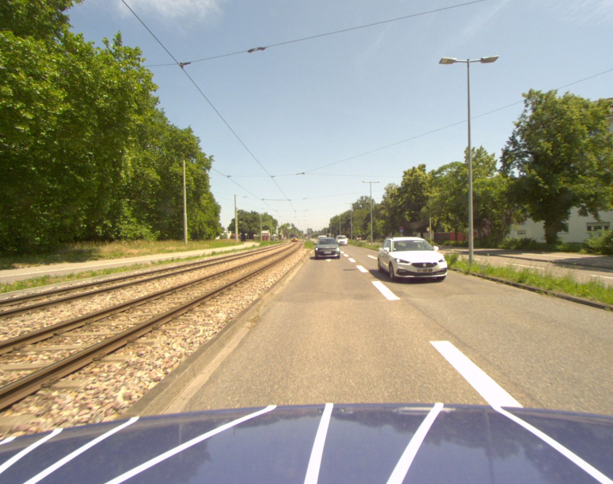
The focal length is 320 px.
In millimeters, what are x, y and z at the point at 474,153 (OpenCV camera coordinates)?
(20620, -10764, 38018)

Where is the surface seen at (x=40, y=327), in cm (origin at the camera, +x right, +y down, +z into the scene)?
(-477, 155, 624)

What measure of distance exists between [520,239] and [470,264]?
23.0 metres

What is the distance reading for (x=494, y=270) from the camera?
34.2 feet

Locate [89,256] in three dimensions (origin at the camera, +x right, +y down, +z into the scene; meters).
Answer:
(-13.72, 0.95, 21.82)

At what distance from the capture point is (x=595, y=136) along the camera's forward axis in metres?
23.7

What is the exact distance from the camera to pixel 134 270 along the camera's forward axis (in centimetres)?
1498

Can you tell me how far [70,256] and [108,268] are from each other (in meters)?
7.84

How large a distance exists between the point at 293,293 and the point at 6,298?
7.43m

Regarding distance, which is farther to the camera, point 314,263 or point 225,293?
point 314,263

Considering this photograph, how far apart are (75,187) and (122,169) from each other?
16.9 feet

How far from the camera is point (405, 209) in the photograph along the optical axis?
68.6m

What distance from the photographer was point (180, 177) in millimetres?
44875

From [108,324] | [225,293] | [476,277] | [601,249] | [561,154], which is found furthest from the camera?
[561,154]

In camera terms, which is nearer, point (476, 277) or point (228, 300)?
point (228, 300)

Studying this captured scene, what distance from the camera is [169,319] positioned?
666 cm

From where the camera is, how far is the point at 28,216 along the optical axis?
61.3 ft

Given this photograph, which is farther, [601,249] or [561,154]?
[561,154]

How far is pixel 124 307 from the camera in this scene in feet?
26.2

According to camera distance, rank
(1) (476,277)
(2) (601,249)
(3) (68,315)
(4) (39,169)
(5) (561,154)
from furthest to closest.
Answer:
(5) (561,154) > (2) (601,249) > (4) (39,169) > (1) (476,277) > (3) (68,315)

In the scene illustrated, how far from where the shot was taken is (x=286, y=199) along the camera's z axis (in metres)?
37.2

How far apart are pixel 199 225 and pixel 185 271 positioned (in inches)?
2493

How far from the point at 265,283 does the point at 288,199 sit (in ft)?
88.5
